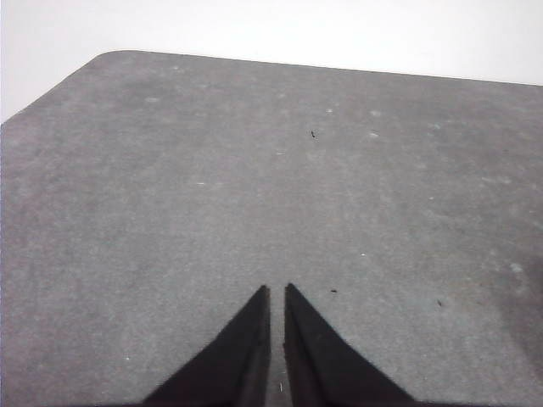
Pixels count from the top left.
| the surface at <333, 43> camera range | 0.67m. |
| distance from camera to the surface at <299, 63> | 0.69m. |
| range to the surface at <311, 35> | 0.66m. |
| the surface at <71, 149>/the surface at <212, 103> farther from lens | The surface at <212, 103>. |
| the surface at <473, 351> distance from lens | 0.24m. |
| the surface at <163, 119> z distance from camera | 0.46m. |
